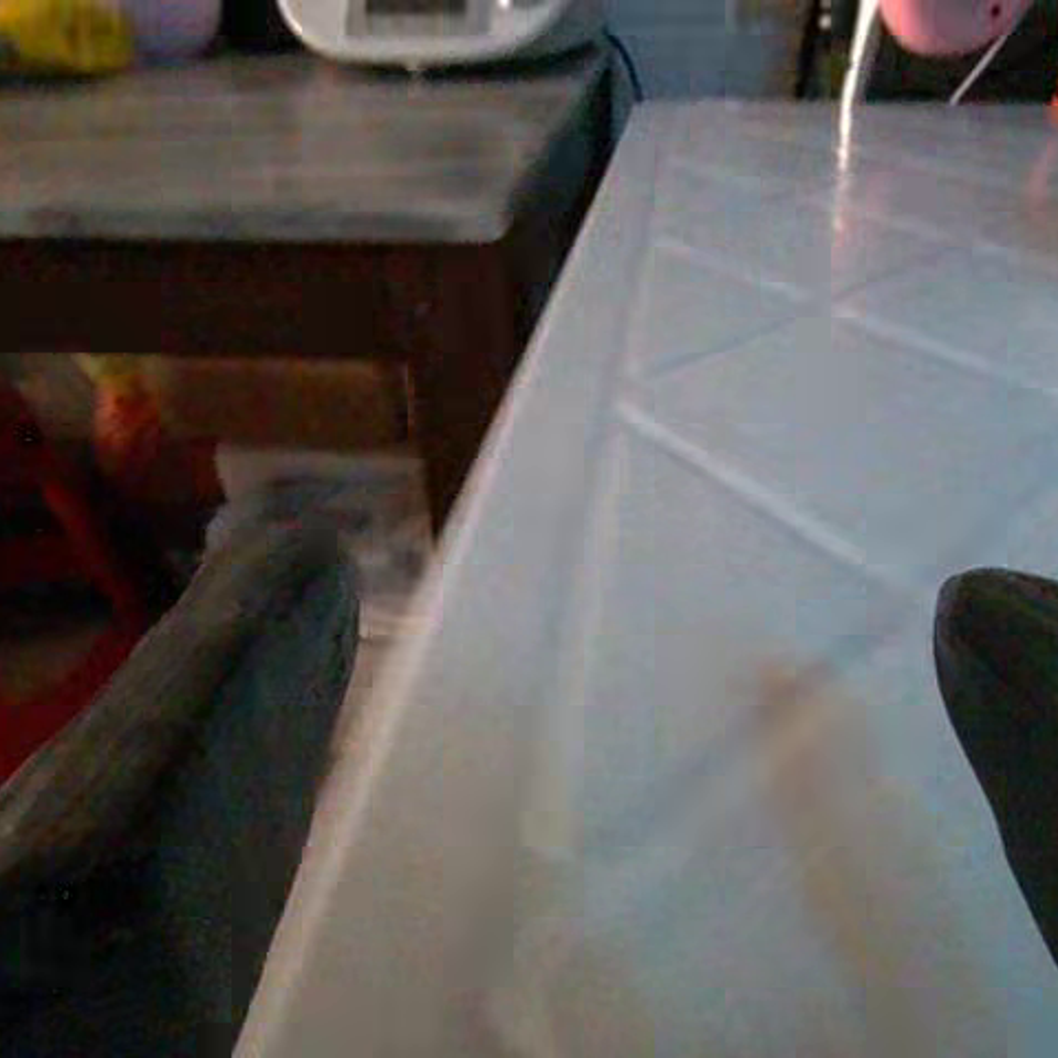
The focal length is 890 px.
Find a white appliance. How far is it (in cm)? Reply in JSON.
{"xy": [415, 34], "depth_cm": 71.4}
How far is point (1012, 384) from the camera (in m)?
0.252
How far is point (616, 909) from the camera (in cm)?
11.8
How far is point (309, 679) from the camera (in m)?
0.085
